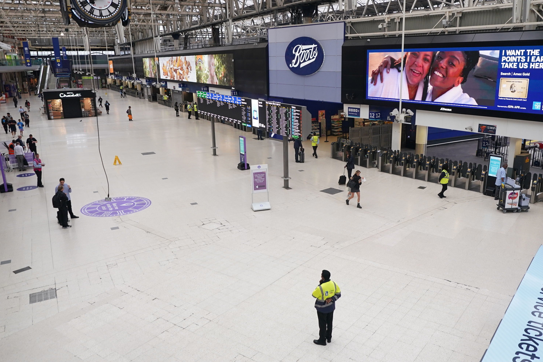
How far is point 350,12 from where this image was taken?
1861cm

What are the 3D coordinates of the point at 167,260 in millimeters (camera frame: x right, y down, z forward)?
(-2543, 1953, 9898)

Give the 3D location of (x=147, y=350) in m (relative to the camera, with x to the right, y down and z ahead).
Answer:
(-2.04, 2.78, 6.66)

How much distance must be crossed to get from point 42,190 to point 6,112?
31374 mm

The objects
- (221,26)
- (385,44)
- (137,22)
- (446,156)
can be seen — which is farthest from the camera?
(137,22)

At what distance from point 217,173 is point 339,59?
792 centimetres

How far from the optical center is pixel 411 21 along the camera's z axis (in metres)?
17.2

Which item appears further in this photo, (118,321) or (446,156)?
(446,156)

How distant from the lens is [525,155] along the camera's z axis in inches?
599

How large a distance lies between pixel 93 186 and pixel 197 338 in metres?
11.4

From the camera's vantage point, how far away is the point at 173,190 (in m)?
15.5

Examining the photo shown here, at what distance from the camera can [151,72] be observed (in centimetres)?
4520

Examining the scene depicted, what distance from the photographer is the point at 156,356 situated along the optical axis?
652 cm

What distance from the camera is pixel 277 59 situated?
22.2 meters

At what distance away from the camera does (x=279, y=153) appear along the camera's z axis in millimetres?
21581

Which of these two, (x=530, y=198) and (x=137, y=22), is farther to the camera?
(x=137, y=22)

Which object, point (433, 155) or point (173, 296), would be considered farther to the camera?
point (433, 155)

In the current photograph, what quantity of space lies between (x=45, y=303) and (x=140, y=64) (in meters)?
47.1

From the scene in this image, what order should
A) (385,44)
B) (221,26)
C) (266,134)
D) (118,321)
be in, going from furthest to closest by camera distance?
(221,26), (266,134), (385,44), (118,321)

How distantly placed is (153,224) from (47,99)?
99.7ft

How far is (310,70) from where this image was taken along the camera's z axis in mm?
20492

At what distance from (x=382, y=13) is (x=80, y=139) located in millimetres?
29307

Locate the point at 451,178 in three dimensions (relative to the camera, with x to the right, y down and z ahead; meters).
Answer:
(6.91, -0.09, 15.73)
